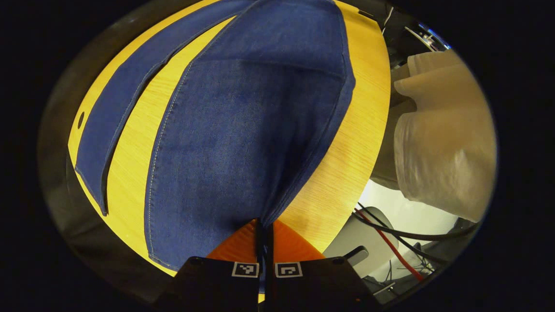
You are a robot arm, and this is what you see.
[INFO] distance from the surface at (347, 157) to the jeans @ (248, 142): 10 cm
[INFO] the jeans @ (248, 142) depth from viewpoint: 13 cm
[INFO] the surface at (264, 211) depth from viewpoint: 13 cm
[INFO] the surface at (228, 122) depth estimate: 13 cm
